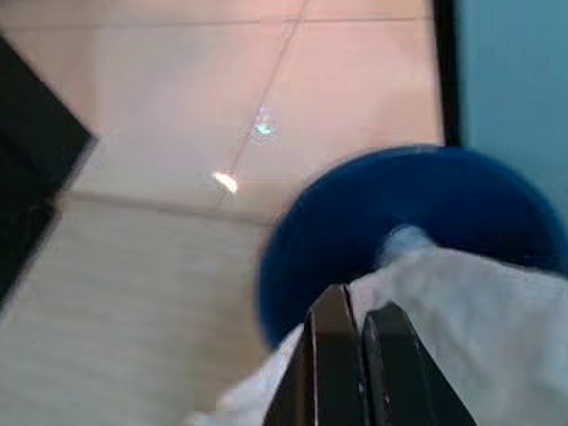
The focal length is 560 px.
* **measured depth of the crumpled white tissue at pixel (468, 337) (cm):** 48.2
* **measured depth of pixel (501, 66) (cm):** 50.3
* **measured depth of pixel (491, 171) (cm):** 56.2
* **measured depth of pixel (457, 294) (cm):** 50.1
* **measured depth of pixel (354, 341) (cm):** 8.5
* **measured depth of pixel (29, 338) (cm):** 95.5
